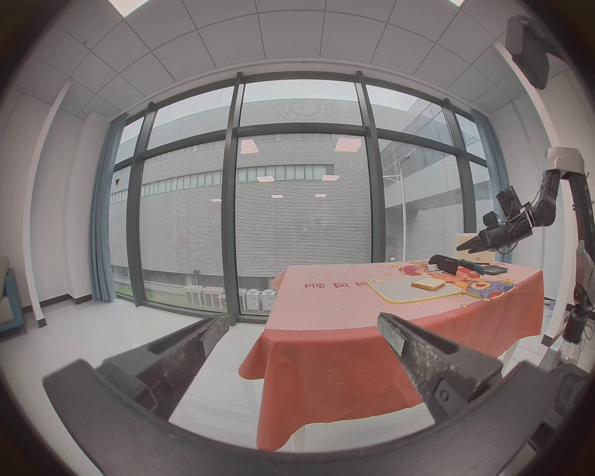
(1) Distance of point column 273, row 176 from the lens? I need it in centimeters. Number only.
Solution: 158.5
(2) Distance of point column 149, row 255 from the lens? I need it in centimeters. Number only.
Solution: 161.6
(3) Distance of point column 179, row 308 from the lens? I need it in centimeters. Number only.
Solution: 160.8
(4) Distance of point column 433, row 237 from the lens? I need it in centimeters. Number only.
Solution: 154.2
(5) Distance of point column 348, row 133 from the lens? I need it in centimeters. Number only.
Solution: 152.3
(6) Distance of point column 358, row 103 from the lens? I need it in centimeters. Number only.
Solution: 151.7
